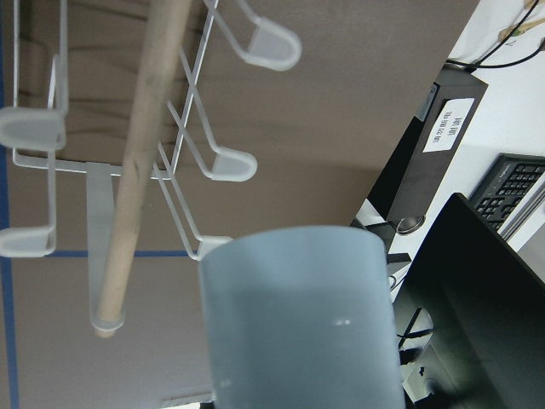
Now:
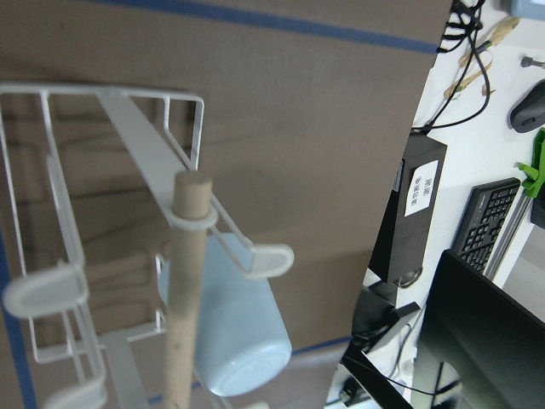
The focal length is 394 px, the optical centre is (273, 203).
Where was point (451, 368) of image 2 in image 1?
[427, 315]
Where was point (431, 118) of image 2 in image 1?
[478, 58]
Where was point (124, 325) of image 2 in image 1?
[111, 161]
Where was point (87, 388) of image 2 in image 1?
[46, 117]
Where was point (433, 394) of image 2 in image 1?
[402, 337]
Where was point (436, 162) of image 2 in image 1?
[472, 100]
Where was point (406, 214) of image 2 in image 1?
[425, 149]
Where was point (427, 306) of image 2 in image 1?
[420, 250]
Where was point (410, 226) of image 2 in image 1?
[426, 165]
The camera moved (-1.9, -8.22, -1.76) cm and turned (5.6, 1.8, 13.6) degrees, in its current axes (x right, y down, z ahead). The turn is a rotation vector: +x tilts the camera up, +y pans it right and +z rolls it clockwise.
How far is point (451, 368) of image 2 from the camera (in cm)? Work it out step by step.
In image 1: (427, 315)
Lens distortion: small
Without the rotation = (427, 315) rotated by (-5.6, -1.8, -13.6) degrees = (444, 317)
Parallax in y = 317 - 368 = -51 px
Pixels from centre = 317 - 203 = 114 px
Depth = (focal length * move down - pixels from centre * move ahead) / parallax = (394 * (-8.22) - 114 * (-1.76)) / (-51) = (-3238.68 - (-200.64)) / (-51) = -3038.04 / (-51) = 59.6 cm
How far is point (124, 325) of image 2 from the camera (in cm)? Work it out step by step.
In image 1: (111, 161)
Lens distortion: small
Without the rotation = (111, 161) rotated by (-5.6, -1.8, -13.6) degrees = (96, 240)
Parallax in y = 240 - 325 = -85 px
Pixels from centre = 240 - 203 = 37 px
Depth = (focal length * move down - pixels from centre * move ahead) / parallax = (394 * (-8.22) - 37 * (-1.76)) / (-85) = (-3238.68 - (-65.12)) / (-85) = -3173.56 / (-85) = 37.3 cm
